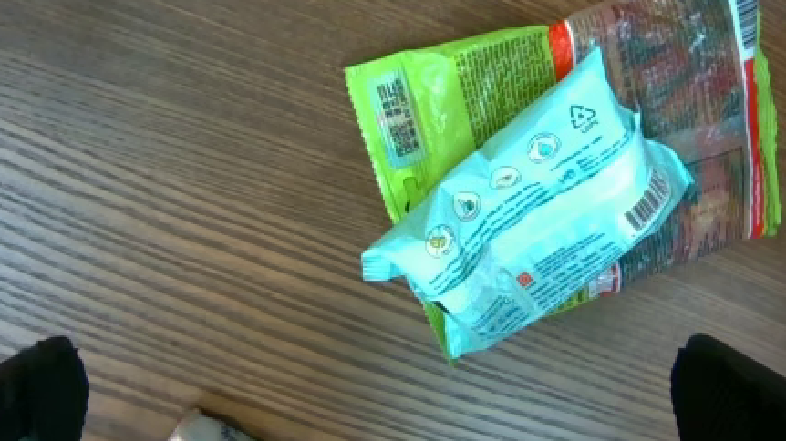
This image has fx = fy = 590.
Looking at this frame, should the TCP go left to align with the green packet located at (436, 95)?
No
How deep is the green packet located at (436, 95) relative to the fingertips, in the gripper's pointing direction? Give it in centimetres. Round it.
Approx. 15 cm.
